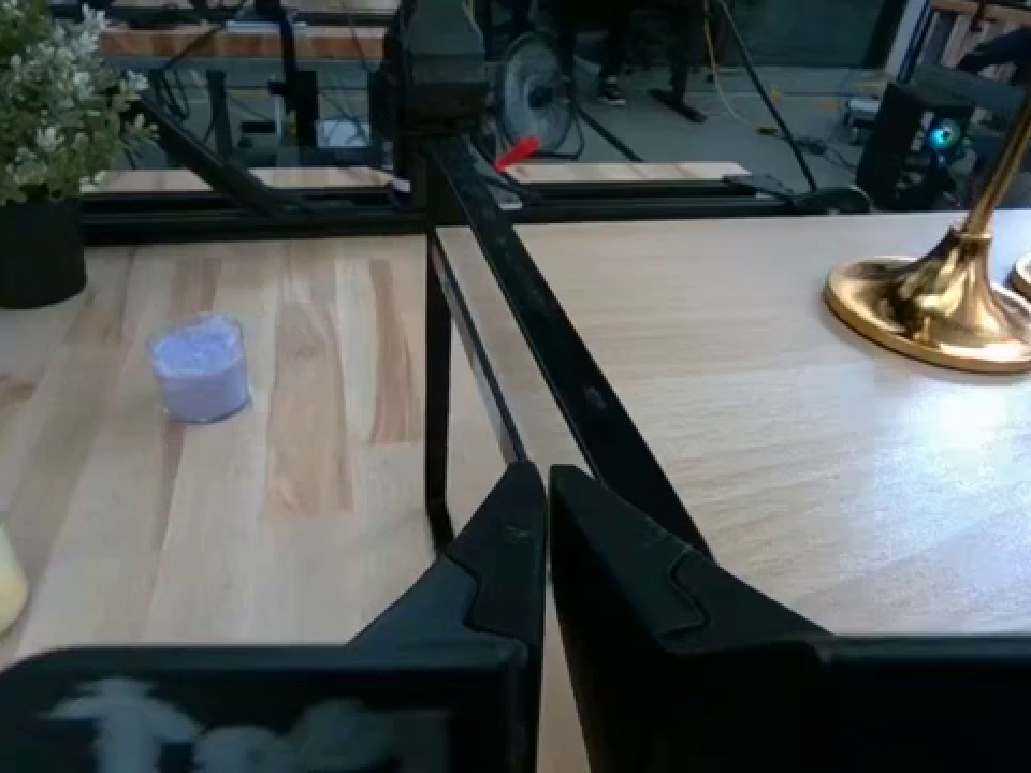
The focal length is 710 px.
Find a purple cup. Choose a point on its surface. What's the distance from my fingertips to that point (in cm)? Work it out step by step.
Where the fingertips would meet: at (560, 501), depth ≈ 10.9 cm
Purple cup: at (198, 357), depth ≈ 37.9 cm
Ahead = object depth − fingertip depth = 37.9 − 10.9 = 27.0 cm
Right of the fingertips ≈ -16.9 cm
Down from the fingertips ≈ -3.2 cm
Total distance = √(ahead² + right² + down²) = √(27.0² + (-16.9)² + (-3.2)²) = 32.0 cm
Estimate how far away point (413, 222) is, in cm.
61.1
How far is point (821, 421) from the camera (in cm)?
17.7
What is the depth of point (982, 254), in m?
0.21
